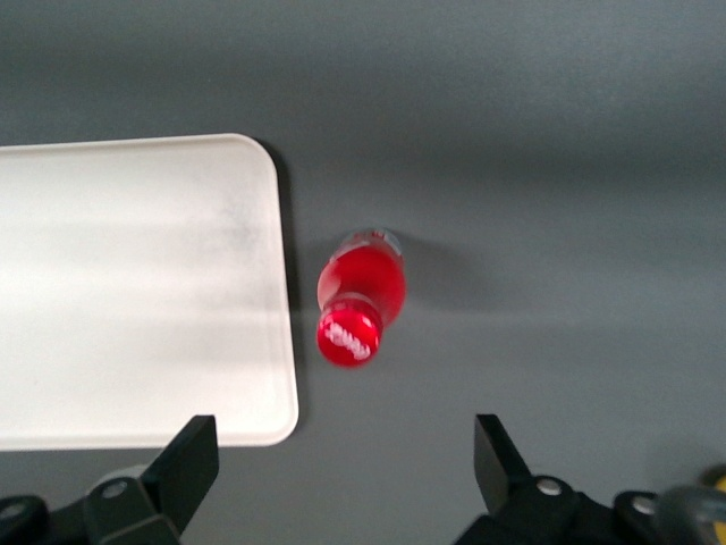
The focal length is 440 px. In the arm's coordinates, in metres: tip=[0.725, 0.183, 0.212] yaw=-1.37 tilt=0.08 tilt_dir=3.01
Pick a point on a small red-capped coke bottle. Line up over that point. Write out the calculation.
Small red-capped coke bottle: pixel (359, 318)
Where the gripper would land: (363, 286)
Offset right in the image ≈ 0.006 m
Offset up in the image ≈ 0.028 m (measured in the arm's xy plane; from this camera angle, the point appears below the landing spot)
Image right, in the arm's axes = (cos(yaw), sin(yaw)) = (cos(-1.37), sin(-1.37)) = (0.199, -0.980)
Image up, in the arm's axes = (-sin(yaw), cos(yaw)) = (0.980, 0.199)
Move = offset right × image right + offset up × image up = 0.006 × (0.199, -0.980) + 0.028 × (0.980, 0.199) = (0.029, 0.000) m
Target = tip + move = (0.725, 0.183) + (0.029, 0.000) = (0.754, 0.183) m
Distance to move = √(0.029² + 0.000²) = 0.029 m
Lined up already (within 0.02 m)? 0.029 ≥ 0.02, so no
